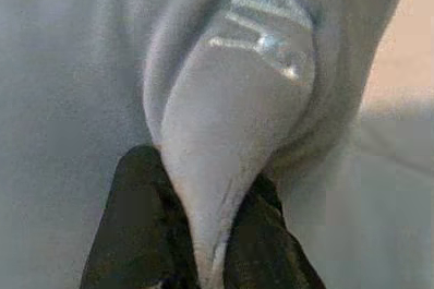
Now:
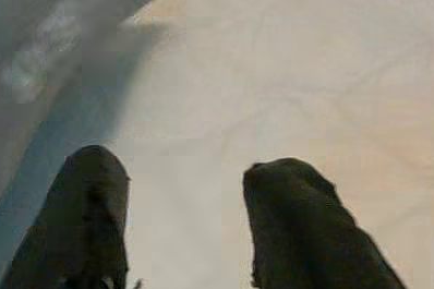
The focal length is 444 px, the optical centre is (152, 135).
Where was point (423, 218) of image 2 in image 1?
[413, 77]
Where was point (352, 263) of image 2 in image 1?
on the gripper
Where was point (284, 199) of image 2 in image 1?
on the gripper
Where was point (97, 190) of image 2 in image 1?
on the gripper
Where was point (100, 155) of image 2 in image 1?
on the gripper
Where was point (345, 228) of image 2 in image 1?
on the gripper
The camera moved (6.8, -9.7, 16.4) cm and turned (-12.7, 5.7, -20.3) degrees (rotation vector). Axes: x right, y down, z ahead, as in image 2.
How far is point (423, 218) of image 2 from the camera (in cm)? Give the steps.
Match in image 1: (413, 77)
Lens distortion: small
With the camera's turn undone = (413, 77) rotated by (12.7, -5.7, 20.3) degrees = (385, 67)
Parallax in y = 67 − 218 = -151 px
Pixels from centre = 67 − 135 = -68 px
Depth = (focal length × move down − pixels from centre × move ahead) ÷ parallax = (444 × (-9.7) − (-68) × 16.4) ÷ (-151) = (-4306.8 − (-1115.2)) ÷ (-151) = -3191.6 ÷ (-151) = 21.1 cm
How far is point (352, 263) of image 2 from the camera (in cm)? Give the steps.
Match in image 1: it moves with the camera, so can't triangulate
Estimated depth ≈ 6.4 cm
